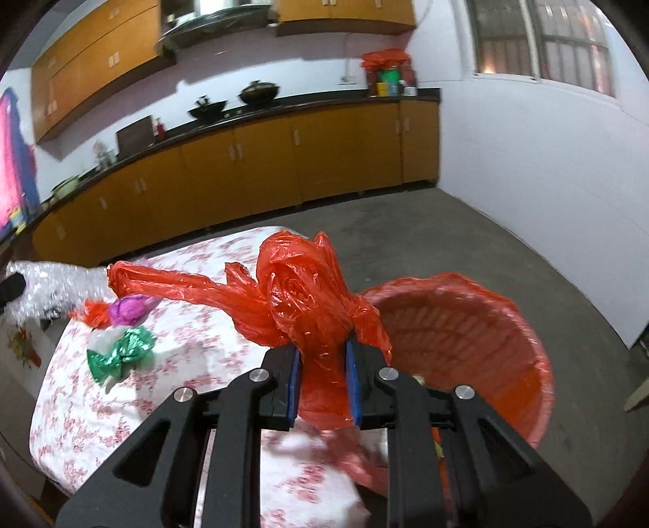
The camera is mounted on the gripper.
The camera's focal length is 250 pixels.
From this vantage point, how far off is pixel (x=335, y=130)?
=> Approximately 1.51 metres.
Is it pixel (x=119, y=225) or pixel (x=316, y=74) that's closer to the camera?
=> Pixel (x=119, y=225).
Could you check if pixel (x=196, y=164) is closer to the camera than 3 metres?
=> Yes.
